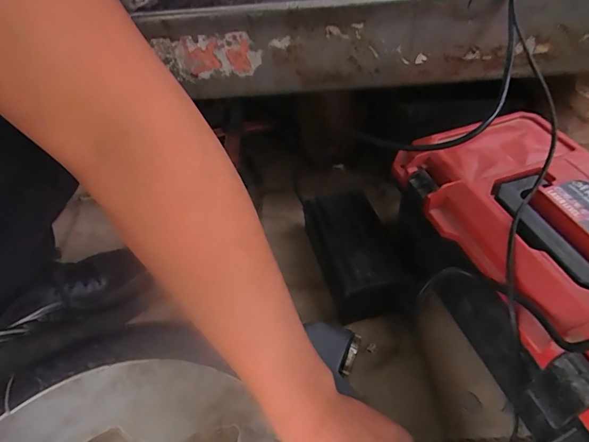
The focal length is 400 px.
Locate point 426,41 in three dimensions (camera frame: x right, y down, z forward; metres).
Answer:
(0.145, -0.199, 0.446)

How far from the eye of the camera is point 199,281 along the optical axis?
0.235 m

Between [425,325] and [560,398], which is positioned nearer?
[560,398]

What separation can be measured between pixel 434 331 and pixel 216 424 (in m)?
0.264

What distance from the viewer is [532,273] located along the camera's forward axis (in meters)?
0.344

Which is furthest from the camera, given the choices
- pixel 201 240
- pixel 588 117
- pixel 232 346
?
pixel 588 117

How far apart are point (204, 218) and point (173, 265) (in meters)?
0.036

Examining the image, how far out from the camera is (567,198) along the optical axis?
1.276ft

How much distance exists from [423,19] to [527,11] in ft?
0.419

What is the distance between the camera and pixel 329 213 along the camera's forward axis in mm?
544

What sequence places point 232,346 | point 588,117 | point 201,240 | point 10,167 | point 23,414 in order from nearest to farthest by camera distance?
point 201,240
point 232,346
point 10,167
point 23,414
point 588,117

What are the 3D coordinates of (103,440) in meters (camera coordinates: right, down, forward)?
(-0.200, 0.231, 0.424)

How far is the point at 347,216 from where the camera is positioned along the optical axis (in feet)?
1.754

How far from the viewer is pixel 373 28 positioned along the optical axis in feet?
1.415

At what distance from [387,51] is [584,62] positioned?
0.787 ft

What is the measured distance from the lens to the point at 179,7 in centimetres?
42.3

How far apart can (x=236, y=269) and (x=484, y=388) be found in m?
0.341

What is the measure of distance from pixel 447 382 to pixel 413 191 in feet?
0.699

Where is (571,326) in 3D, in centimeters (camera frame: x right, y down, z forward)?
(21.1, 8.1, 30.8)

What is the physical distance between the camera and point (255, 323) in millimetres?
249

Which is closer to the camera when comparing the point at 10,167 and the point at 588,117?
the point at 10,167

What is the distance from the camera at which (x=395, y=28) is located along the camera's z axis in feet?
1.420

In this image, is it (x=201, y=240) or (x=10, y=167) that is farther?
(x=10, y=167)
